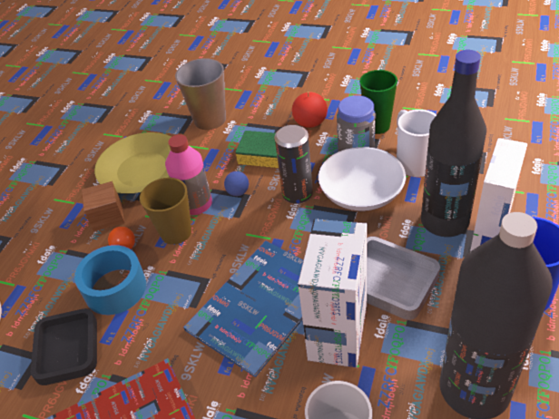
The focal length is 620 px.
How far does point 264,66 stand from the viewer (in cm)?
134.3

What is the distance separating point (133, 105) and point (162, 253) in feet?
1.401

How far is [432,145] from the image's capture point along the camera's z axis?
2.833 ft

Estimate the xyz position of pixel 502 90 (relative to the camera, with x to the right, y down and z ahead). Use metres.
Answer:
(0.430, -0.231, 1.204)

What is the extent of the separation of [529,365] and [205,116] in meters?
0.707

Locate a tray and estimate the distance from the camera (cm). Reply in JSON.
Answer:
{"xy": [64, 346], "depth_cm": 89.1}

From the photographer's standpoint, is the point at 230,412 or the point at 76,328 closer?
the point at 230,412

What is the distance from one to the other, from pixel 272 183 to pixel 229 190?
8.3cm

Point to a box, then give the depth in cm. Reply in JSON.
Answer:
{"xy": [334, 291], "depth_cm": 71.2}

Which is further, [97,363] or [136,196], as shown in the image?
[136,196]

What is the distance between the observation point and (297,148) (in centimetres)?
95.5

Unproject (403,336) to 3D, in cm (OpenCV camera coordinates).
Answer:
(17.0, 17.4, 85.4)

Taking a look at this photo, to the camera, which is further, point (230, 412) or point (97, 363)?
point (97, 363)

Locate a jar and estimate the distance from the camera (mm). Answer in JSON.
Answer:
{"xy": [356, 123], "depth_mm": 1042}

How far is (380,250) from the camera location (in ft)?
3.138

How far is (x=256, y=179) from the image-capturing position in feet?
3.610

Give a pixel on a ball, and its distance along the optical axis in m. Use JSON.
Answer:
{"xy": [122, 237], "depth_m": 0.982}

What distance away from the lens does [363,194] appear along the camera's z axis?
1.042 meters

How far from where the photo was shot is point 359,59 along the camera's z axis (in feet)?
4.348

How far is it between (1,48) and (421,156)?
1088 mm

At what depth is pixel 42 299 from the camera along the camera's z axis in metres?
0.959
